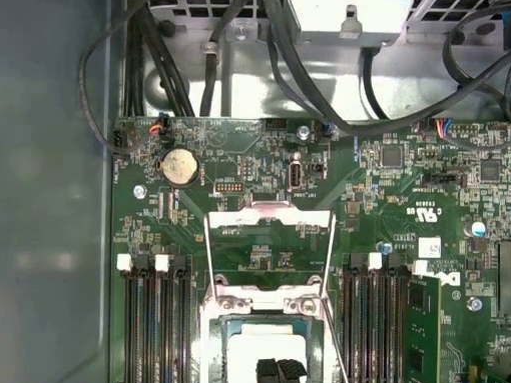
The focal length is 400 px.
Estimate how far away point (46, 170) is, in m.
0.162
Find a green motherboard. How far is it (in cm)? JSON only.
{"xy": [423, 211], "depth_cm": 23.1}
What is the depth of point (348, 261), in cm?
22.9
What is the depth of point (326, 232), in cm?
22.9
